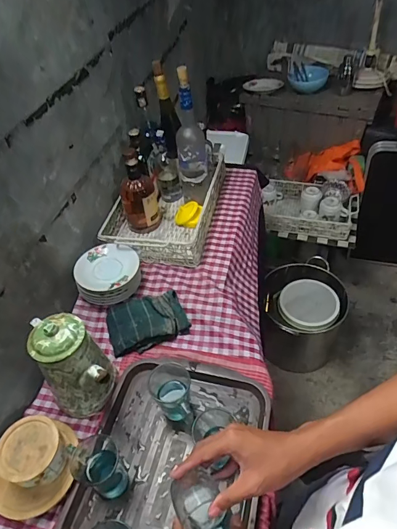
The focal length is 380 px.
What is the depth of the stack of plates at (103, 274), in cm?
90.1
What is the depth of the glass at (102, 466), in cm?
62.6
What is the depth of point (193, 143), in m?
0.926
